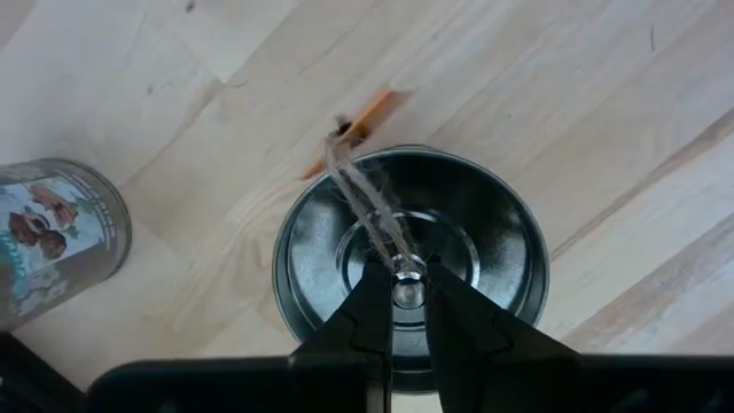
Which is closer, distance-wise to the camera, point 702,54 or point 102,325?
point 702,54

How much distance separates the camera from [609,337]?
0.219 metres

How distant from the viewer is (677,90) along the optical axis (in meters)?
0.184

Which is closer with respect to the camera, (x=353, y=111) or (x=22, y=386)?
(x=353, y=111)

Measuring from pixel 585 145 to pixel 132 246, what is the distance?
0.858ft

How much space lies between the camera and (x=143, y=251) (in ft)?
0.723

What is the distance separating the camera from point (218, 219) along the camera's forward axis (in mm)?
213

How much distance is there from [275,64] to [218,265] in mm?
119

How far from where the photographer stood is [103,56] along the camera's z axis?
0.194 m

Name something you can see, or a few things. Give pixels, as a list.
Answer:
- silver cup (410, 258)

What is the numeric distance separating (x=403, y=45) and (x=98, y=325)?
25.1cm

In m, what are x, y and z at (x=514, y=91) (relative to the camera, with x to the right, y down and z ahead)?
(0.074, -0.061, 0.188)

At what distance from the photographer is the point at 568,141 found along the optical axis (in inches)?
7.60

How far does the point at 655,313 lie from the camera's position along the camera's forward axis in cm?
21.4

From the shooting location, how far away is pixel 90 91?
0.651 ft

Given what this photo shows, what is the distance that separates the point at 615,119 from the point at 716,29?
0.058 meters

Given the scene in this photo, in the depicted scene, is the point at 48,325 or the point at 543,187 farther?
the point at 48,325

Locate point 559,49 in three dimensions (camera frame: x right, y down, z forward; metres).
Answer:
(0.094, -0.080, 0.182)
